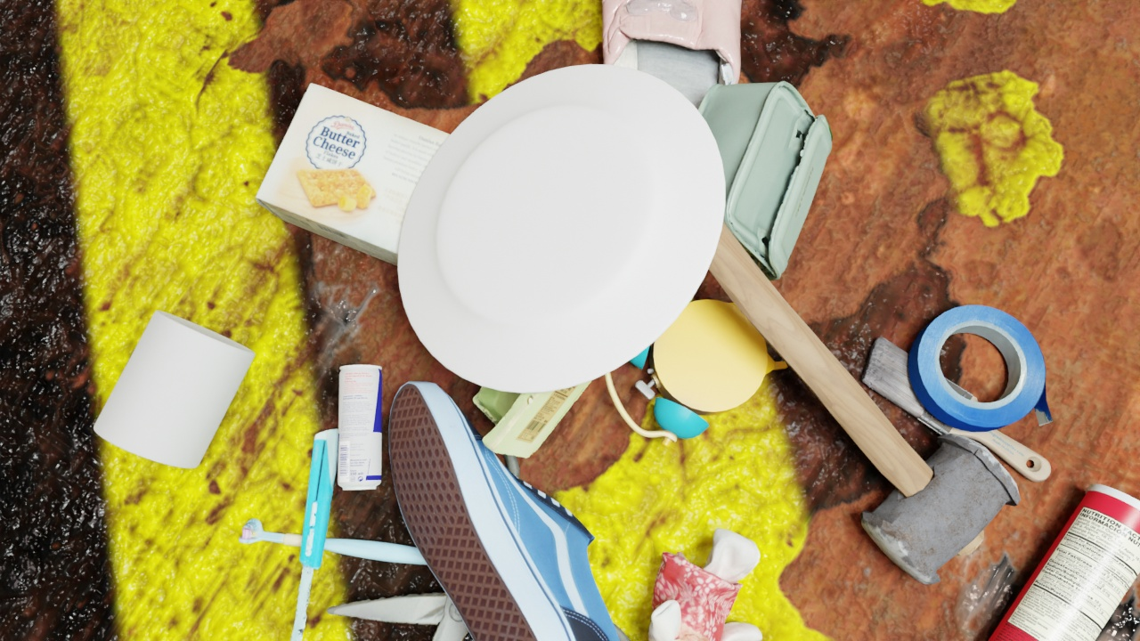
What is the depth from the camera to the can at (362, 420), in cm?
62.9
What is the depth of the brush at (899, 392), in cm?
60.0
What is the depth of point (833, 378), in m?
0.527
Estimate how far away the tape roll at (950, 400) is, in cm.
59.3
